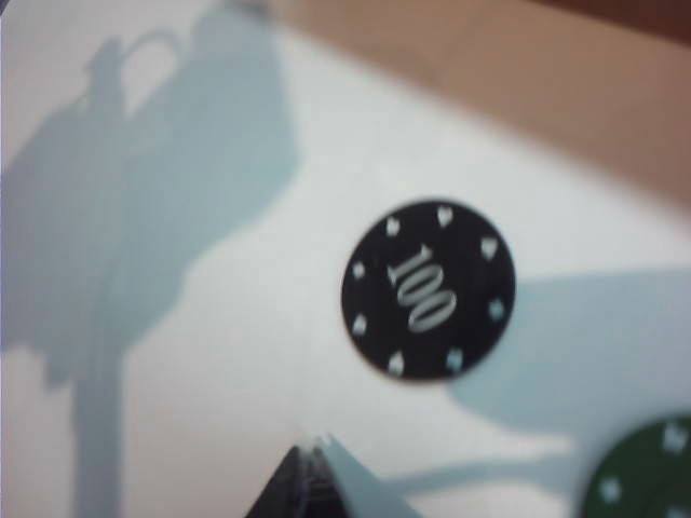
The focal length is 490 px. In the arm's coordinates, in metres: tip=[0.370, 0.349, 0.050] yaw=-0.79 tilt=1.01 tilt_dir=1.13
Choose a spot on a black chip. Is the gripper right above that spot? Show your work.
Black chip: at (429, 289)
Spot straight below the gripper: (335, 448)
Offset right in the image ~ 0.023 m
Offset up in the image ~ 0.032 m
Image right, in the arm's axes = (cos(yaw), sin(yaw)) = (cos(-0.79), sin(-0.79)) = (0.704, -0.710)
Image up, in the arm's axes = (-sin(yaw), cos(yaw)) = (0.710, 0.704)
Move = offset right * image right + offset up * image up = 0.023 * (0.704, -0.710) + 0.032 * (0.710, 0.704) = (0.039, 0.006) m
Target = tip + move = (0.370, 0.349) + (0.039, 0.006) = (0.409, 0.355) m
Distance to move = sqrt(0.039**2 + 0.006**2) = 0.039 m
Lined up (within 0.02 m)? 0.039 >= 0.02, so no
